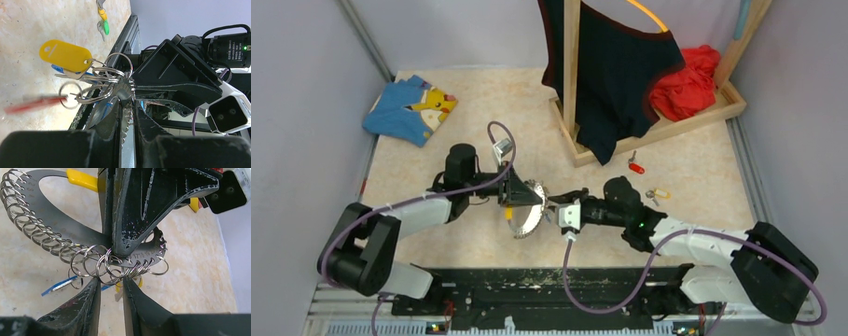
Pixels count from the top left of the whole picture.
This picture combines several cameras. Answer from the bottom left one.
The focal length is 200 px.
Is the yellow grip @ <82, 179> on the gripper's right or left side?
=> left
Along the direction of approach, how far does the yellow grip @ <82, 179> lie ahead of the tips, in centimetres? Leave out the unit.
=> 8.5
